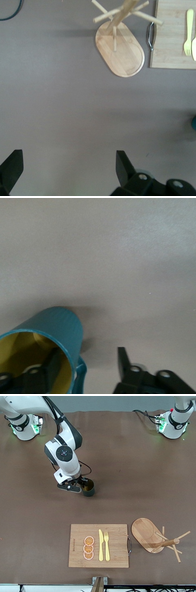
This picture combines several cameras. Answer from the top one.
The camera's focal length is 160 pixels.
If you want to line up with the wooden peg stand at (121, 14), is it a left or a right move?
right
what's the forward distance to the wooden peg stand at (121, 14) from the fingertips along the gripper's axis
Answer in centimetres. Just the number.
23.0
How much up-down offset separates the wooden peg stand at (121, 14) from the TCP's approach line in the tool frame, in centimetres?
24.5 up
